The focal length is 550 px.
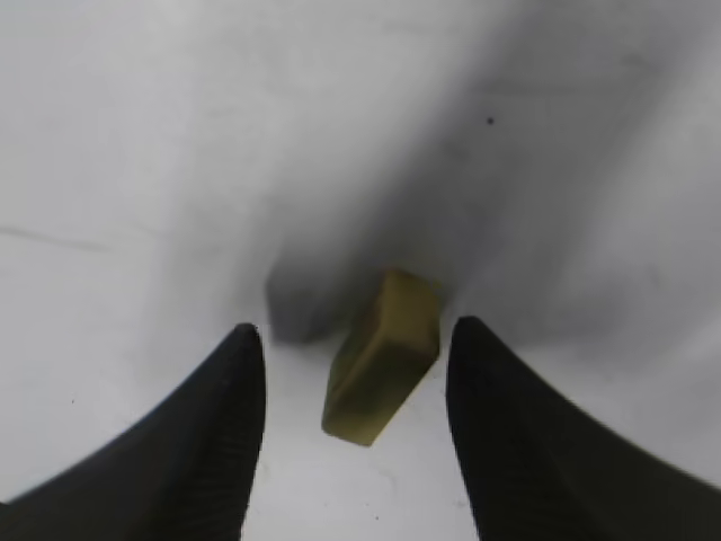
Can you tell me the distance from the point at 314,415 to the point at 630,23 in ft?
0.378

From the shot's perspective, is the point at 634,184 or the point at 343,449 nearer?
the point at 634,184

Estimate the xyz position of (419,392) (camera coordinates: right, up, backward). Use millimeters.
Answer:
(14, -37, -142)

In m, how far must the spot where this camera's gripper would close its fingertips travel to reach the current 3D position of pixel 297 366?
0.024

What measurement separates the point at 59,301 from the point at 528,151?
0.111 meters

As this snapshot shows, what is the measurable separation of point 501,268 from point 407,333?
0.026m

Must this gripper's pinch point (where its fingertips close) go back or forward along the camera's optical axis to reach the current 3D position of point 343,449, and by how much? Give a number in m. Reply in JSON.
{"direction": "forward", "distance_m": 0.036}

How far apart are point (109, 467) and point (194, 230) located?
0.058 meters

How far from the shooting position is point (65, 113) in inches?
4.13

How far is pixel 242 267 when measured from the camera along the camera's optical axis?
0.123 metres

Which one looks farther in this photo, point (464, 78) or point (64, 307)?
point (64, 307)

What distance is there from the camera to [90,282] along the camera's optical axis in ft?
0.420

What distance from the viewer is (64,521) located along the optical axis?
0.057 meters

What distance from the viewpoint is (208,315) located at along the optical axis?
13.1cm

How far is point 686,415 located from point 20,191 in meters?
0.162

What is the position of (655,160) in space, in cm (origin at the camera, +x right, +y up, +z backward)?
(5.4, 1.6, -10.2)

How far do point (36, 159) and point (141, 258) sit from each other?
0.093ft

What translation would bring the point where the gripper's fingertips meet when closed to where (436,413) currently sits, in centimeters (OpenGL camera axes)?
(2.0, -1.8, -2.4)

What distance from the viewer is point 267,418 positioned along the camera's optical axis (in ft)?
0.497

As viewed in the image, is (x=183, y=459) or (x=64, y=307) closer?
(x=183, y=459)

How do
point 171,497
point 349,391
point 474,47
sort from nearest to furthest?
point 171,497 < point 474,47 < point 349,391

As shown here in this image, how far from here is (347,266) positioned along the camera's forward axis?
12.0 cm

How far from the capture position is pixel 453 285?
12.2 cm

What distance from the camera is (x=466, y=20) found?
0.091 metres

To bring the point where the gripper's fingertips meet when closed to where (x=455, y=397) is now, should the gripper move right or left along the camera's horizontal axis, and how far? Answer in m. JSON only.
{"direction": "right", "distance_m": 0.020}

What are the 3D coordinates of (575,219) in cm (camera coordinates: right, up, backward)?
(4.2, 0.6, -11.0)

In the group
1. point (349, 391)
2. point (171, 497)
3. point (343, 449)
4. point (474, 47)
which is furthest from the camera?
point (343, 449)
